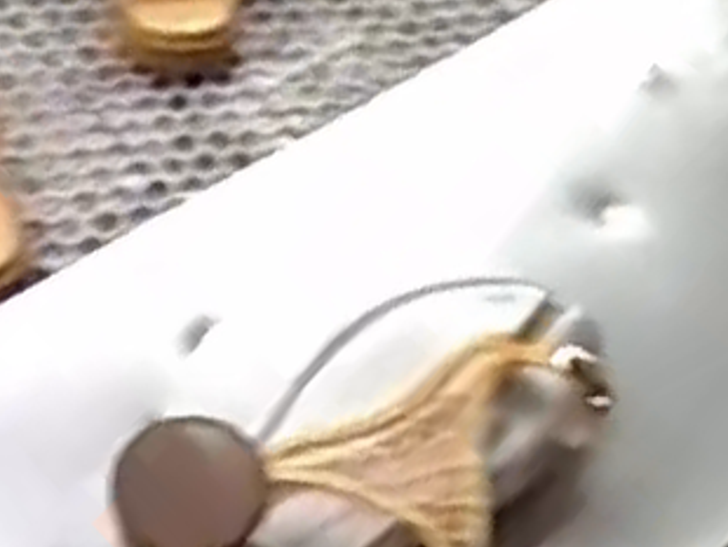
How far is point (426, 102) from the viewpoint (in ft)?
2.227

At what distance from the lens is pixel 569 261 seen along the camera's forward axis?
0.641 metres

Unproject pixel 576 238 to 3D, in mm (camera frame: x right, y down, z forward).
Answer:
(88, -15, 648)

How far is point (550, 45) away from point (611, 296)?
0.455 ft

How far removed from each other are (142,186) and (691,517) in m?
0.271

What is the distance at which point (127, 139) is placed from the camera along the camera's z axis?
691 mm

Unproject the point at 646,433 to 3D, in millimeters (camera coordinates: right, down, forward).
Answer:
(106, 60, 585)

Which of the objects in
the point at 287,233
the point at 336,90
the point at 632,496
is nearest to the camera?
the point at 632,496

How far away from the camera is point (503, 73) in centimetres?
69.3

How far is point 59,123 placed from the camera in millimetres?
696

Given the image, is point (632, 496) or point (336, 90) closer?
point (632, 496)

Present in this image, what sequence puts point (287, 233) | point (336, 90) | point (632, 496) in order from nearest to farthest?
point (632, 496) < point (287, 233) < point (336, 90)

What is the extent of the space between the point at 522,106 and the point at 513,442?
7.40 inches

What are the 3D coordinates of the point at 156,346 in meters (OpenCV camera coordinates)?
(-0.080, 0.028, 0.595)

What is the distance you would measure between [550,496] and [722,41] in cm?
26.6

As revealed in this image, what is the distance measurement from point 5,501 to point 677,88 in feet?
1.142

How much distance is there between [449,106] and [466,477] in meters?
0.210

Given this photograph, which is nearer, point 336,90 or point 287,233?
point 287,233

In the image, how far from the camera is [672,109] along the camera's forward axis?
2.265ft

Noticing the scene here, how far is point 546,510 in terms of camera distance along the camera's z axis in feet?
1.850

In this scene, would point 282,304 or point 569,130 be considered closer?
point 282,304

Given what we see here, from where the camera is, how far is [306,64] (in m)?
0.723

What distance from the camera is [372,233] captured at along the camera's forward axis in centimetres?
63.8
